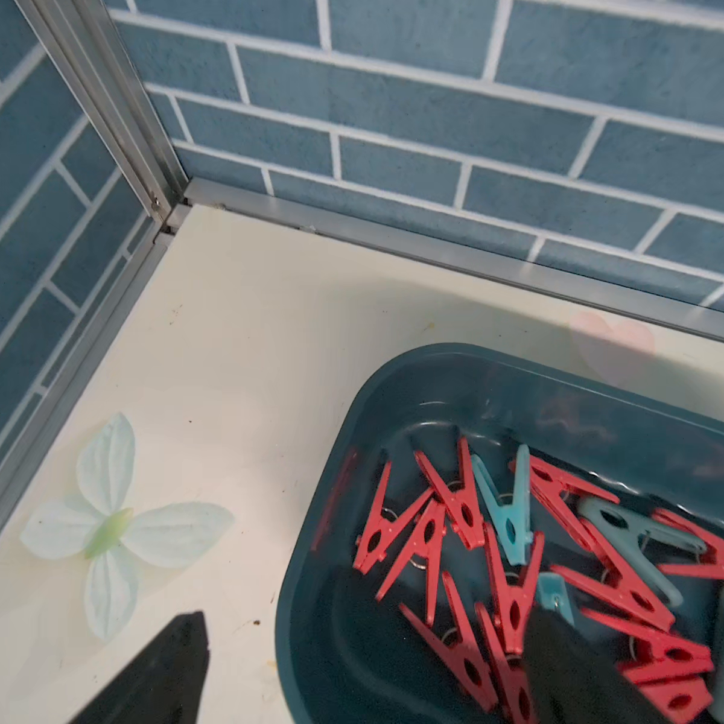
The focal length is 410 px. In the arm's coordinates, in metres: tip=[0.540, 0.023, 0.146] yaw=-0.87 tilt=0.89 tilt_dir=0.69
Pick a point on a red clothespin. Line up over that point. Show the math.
Red clothespin: at (458, 654)
Spot straight below the gripper: (362, 595)
Gap right in the picture ≈ 0.047 m
Gap up in the picture ≈ -0.024 m
Picture right, in the arm's axes = (cos(yaw), sin(yaw)) = (cos(-0.87), sin(-0.87)) = (0.645, -0.764)
Picture up, in the arm's axes = (-sin(yaw), cos(yaw)) = (0.764, 0.645)
Move = gap right × picture right + gap up × picture up = 0.047 × (0.645, -0.764) + (-0.024) × (0.764, 0.645) = (0.012, -0.051) m
Goal = tip + move = (0.540, 0.023) + (0.012, -0.051) = (0.552, -0.028) m
Distance to move = √(0.012² + (-0.051)²) = 0.052 m
Lined up before the move (within 0.02 m)? 0.052 ≥ 0.02, so no
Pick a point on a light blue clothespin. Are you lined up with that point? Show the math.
Light blue clothespin: at (511, 516)
Spot straight below the gripper: (362, 595)
Gap right in the picture ≈ 0.080 m
Gap up in the picture ≈ 0.036 m
Picture right, in the arm's axes = (cos(yaw), sin(yaw)) = (cos(-0.87), sin(-0.87)) = (0.645, -0.764)
Picture up, in the arm's axes = (-sin(yaw), cos(yaw)) = (0.764, 0.645)
Move = gap right × picture right + gap up × picture up = 0.080 × (0.645, -0.764) + 0.036 × (0.764, 0.645) = (0.079, -0.038) m
Goal = tip + move = (0.540, 0.023) + (0.079, -0.038) = (0.619, -0.015) m
Distance to move = √(0.079² + (-0.038)²) = 0.088 m
Lined up (within 0.02 m)? 0.088 ≥ 0.02, so no
